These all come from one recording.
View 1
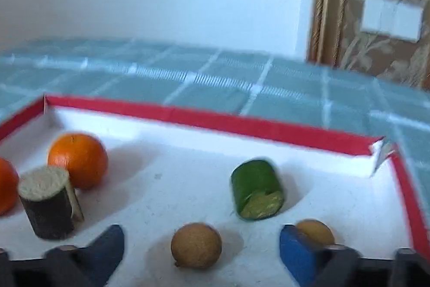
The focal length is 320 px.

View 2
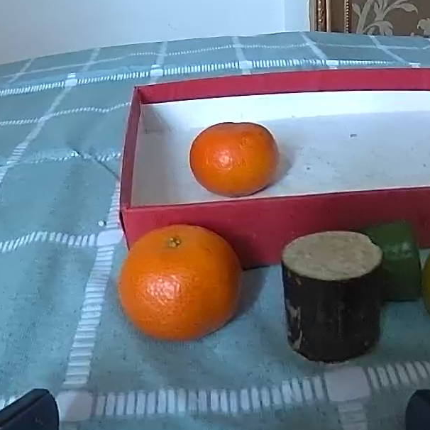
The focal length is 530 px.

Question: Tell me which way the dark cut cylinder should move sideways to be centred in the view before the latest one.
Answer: Right

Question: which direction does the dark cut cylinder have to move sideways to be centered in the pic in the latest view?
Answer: Left

